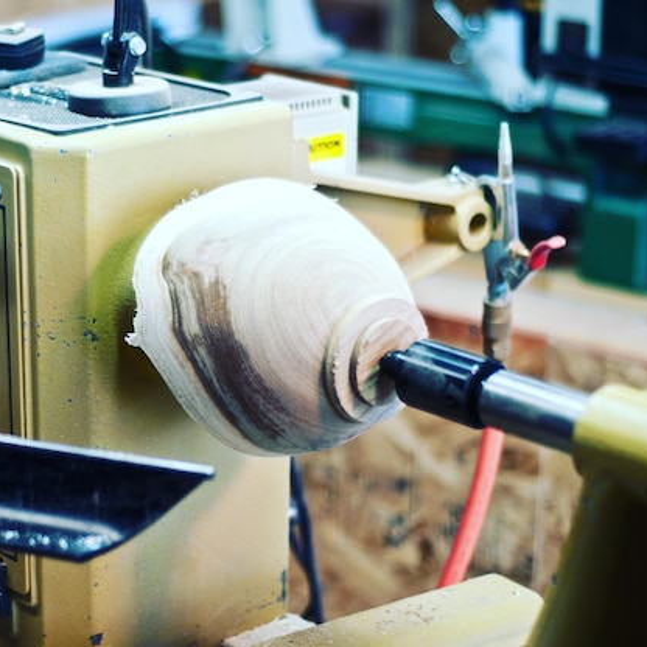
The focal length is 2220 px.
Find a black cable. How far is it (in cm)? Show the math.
Pixel: (305, 546)
Endpoints: (291, 458), (318, 622)
Apparent span = √((318 - 291)² + (622 - 458)²) = 166 px
True span ≈ 18.3 cm
Distance = focal length · true span / apparent span = 2220 · 18.3 / 166 = 244.7 cm
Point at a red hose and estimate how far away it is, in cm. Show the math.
Pixel: (475, 507)
Endpoints: (451, 584), (498, 430)
Apparent span = √((498 - 451)² + (584 - 430)²) = 161 px
True span ≈ 15.9 cm
Distance = focal length · true span / apparent span = 2220 · 15.9 / 161 = 219.2 cm
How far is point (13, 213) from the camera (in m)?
1.917
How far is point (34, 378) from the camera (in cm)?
194.7
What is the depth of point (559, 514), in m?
3.160
